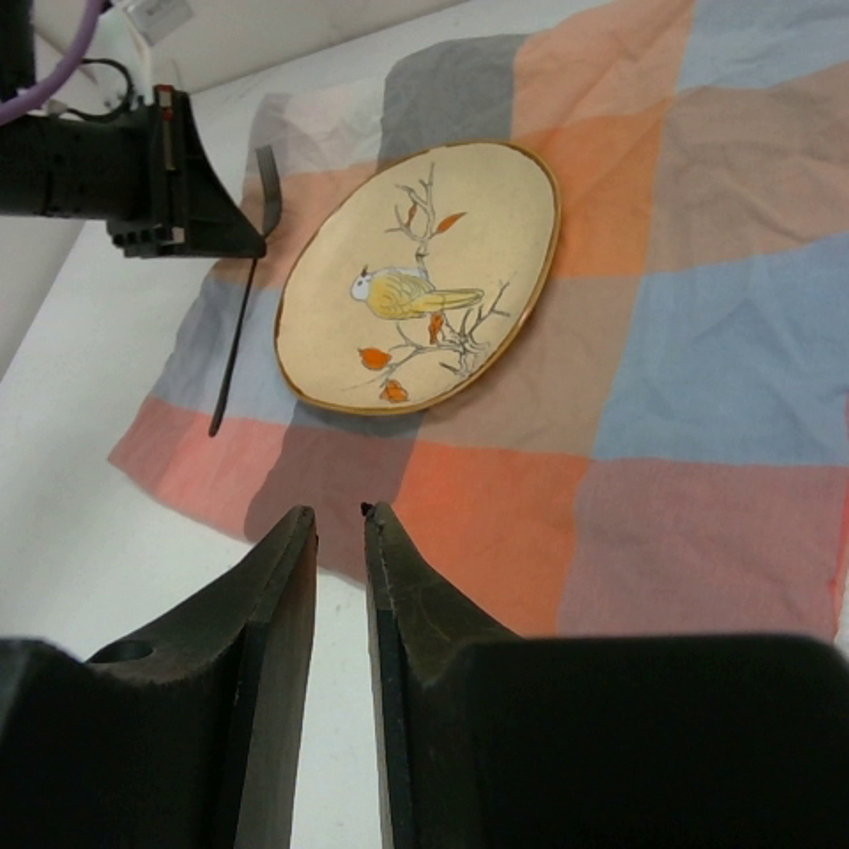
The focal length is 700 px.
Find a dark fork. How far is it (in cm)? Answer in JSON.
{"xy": [267, 168], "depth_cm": 56.4}
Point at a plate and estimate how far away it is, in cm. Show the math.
Position in the image: (414, 287)
Opposite edges: (303, 398), (540, 161)
Size in pixels = sqrt((540 - 303)^2 + (398 - 161)^2) = 335 px
Physical size ≈ 19.8 cm
Distance from the camera = focal length * physical size / size in pixels = 700 * 19.8 / 335 = 41.4 cm
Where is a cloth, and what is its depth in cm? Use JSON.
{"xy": [646, 473], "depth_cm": 29.7}
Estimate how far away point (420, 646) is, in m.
0.075
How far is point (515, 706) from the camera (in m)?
0.031
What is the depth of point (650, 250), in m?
0.348
